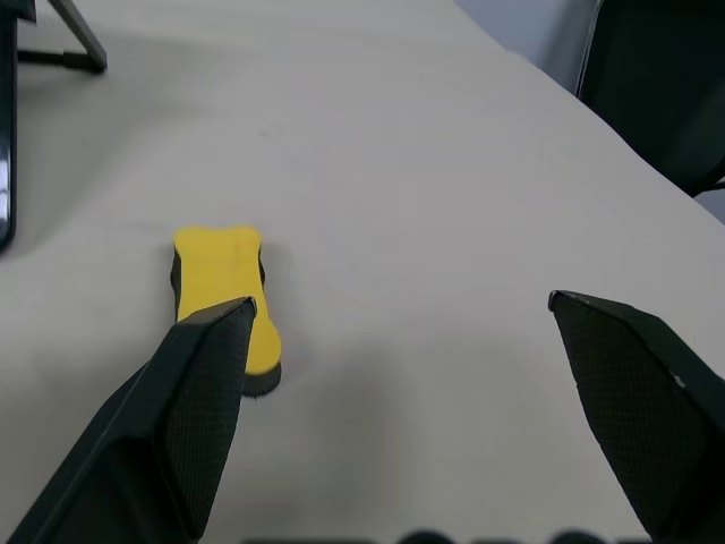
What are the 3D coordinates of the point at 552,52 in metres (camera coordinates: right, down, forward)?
(0.361, -0.404, 0.816)

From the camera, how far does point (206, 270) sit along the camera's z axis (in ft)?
0.506

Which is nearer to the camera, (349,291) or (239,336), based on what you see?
(239,336)

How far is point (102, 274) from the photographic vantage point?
164mm

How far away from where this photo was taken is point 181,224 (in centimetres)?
19.1

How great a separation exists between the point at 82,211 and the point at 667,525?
0.684 ft

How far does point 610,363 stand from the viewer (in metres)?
0.080

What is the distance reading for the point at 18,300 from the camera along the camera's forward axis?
14.7 centimetres

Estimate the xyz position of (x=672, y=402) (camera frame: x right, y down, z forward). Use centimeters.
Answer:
(4.7, 1.9, 6.5)

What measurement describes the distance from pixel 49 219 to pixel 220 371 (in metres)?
0.143

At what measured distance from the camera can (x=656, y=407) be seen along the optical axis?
0.068 meters

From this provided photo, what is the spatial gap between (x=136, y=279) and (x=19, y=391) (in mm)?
53

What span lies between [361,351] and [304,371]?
2.3 centimetres

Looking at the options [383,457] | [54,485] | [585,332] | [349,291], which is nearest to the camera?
[54,485]

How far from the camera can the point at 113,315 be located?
6.01 inches

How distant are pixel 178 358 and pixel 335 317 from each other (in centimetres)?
10.4

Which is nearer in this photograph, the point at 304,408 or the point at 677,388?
the point at 677,388

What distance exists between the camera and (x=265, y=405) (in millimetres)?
137

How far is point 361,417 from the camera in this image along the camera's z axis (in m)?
0.142

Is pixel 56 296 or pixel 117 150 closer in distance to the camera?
pixel 56 296

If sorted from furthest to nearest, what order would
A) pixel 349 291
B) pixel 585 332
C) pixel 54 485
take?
pixel 349 291 → pixel 585 332 → pixel 54 485

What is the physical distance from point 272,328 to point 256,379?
0.019 metres

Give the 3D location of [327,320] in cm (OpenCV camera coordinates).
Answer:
(-1.1, 1.8, 16.9)
